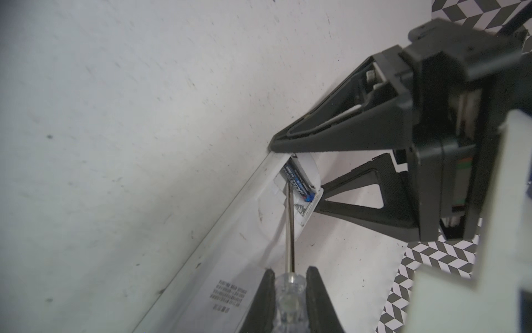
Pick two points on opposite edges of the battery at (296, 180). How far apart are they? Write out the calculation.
Actual size ≈ 3.3 cm
Opposite edges: (285, 163), (311, 201)
Apparent size = sqrt((311 - 285)^2 + (201 - 163)^2) = 46 px
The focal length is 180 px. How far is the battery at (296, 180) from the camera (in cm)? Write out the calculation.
Depth = focal length * actual size / apparent size = 180 * 3.3 / 46 = 12.9 cm
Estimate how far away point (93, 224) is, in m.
0.07
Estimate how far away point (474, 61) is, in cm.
6.0
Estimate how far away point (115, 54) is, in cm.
7.1
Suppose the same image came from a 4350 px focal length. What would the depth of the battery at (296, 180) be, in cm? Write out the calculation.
Depth = focal length * actual size / apparent size = 4350 * 3.3 / 46 = 312.1 cm
